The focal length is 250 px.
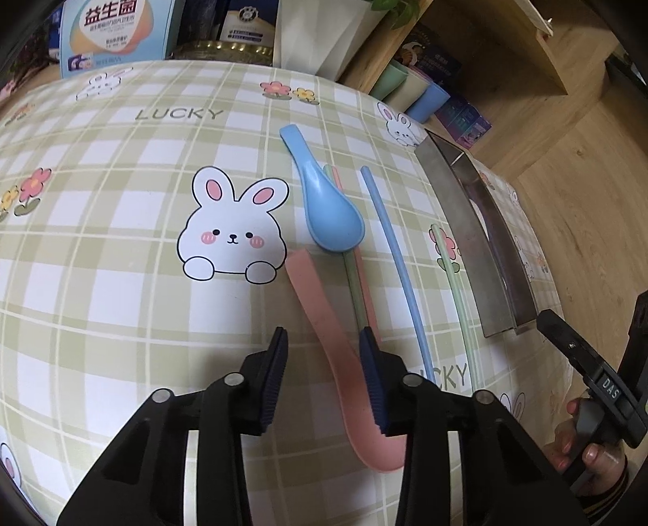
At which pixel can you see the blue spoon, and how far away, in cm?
(328, 202), 17.6 cm

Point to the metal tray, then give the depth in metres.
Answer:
[465,226], 0.239 metres

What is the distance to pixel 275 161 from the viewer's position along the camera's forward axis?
0.195 metres

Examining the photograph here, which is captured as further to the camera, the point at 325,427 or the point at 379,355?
the point at 325,427

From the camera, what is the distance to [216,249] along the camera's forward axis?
0.143m

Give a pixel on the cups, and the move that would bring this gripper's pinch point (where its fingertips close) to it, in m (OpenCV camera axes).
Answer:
(409, 87), offset (0.170, -0.388, 0.236)

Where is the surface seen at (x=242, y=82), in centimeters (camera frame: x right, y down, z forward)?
(-10.2, -24.1, 24.3)

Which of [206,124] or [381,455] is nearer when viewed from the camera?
[381,455]

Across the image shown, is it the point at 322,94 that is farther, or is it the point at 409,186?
the point at 322,94

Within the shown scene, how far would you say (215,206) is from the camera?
0.508 ft

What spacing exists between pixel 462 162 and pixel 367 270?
292mm

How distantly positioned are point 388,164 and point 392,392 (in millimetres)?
261

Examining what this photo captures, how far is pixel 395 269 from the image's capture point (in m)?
0.194

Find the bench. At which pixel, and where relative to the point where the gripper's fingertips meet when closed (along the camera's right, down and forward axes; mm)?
(121, 283), offset (-115, -27, -22)

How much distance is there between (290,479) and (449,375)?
0.144 m

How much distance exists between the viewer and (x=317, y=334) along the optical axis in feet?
0.434

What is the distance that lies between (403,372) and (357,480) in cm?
9.6

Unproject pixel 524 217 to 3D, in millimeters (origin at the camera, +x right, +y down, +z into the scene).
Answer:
(540, -137, 493)

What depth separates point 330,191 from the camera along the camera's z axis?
0.587ft

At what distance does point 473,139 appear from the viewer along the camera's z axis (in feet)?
1.727

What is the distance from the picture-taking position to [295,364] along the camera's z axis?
132mm
